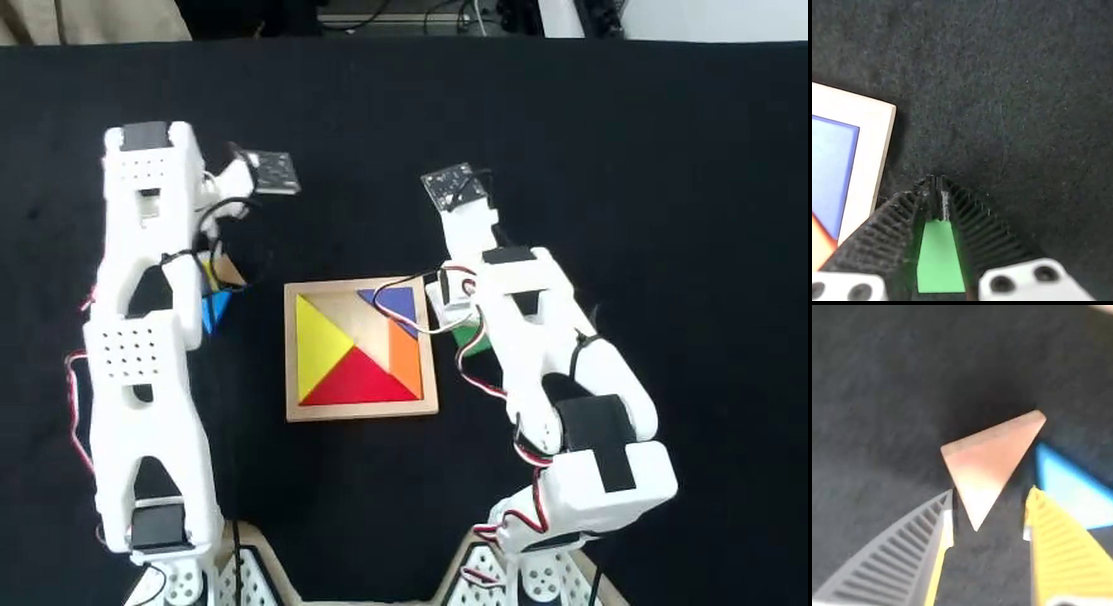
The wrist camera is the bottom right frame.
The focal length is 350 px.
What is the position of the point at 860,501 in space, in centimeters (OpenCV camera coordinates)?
(-3.6, 1.6, 12.5)

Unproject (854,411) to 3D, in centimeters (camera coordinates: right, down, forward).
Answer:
(-3.4, -1.4, 11.0)

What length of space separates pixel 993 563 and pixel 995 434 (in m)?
0.057

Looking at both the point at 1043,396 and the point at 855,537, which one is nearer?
the point at 1043,396

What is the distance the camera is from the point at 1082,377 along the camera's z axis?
0.106 metres

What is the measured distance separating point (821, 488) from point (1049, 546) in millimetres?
79

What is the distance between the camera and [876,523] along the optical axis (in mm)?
129

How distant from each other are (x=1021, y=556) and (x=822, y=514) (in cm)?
7.7

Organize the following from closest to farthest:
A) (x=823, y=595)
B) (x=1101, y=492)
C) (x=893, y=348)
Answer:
(x=823, y=595) < (x=893, y=348) < (x=1101, y=492)

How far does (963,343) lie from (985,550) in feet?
0.257

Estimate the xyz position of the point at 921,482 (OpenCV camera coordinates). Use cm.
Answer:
(-1.4, 0.9, 12.2)

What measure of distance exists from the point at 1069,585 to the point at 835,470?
3.23 inches

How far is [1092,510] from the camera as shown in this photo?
0.125 m

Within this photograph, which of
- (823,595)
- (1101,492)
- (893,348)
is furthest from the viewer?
(1101,492)

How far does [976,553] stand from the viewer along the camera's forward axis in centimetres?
13.6

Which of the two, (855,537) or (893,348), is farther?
(855,537)

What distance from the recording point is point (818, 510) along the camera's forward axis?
5.01 inches

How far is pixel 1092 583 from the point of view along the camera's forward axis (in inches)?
3.22

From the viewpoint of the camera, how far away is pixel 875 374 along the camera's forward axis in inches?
4.14

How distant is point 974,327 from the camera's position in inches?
3.91

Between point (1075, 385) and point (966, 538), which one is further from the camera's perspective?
point (966, 538)

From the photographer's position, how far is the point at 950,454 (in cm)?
11.2

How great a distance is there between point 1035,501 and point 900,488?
0.047 meters
